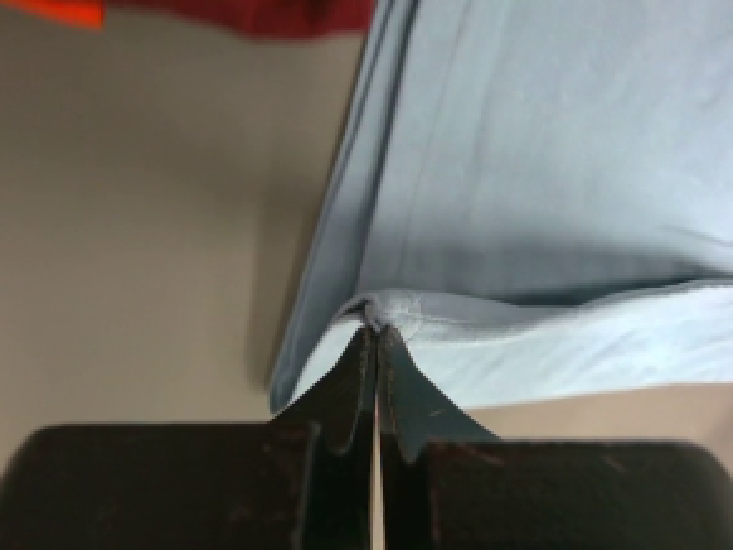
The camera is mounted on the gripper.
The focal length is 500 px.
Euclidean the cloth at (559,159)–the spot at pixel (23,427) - 229 millimetres.
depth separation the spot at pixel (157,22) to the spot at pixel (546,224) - 90 millimetres.
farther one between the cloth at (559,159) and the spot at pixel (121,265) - The cloth at (559,159).
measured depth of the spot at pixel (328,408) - 86 millimetres.
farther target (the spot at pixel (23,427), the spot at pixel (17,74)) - The spot at pixel (23,427).
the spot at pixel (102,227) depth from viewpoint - 152 millimetres.
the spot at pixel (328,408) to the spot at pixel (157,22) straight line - 107 millimetres.
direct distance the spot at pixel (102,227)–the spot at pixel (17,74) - 46 millimetres.
